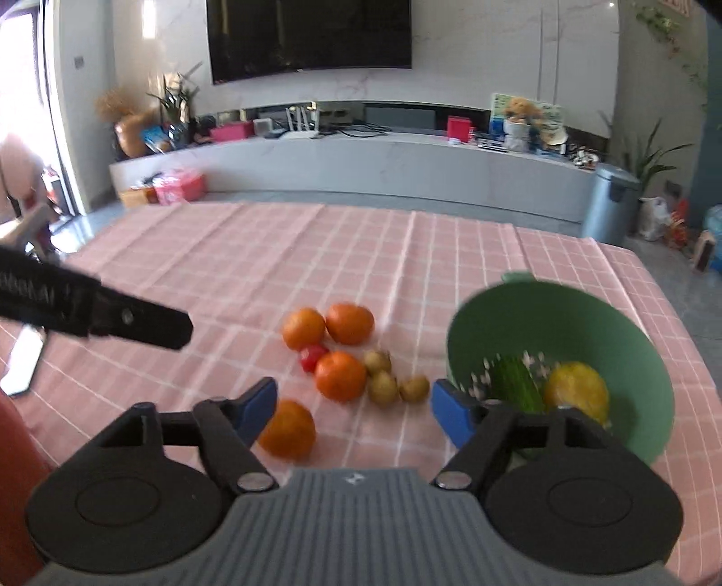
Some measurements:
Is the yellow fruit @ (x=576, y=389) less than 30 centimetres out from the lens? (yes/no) yes
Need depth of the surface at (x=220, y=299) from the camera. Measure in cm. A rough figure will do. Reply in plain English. The distance between the camera and the surface at (x=220, y=299) comes out to 40 centimetres.
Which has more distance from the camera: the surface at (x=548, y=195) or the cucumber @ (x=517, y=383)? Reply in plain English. Between the cucumber @ (x=517, y=383) and the surface at (x=548, y=195), the more distant from the lens is the surface at (x=548, y=195).
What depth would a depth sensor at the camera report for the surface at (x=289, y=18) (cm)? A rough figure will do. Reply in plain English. As far as I can tell, the surface at (x=289, y=18) is 129 centimetres from the camera.
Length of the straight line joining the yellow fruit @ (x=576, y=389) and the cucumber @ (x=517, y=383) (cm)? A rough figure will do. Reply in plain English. The distance separating the yellow fruit @ (x=576, y=389) and the cucumber @ (x=517, y=383) is roughly 5 centimetres.
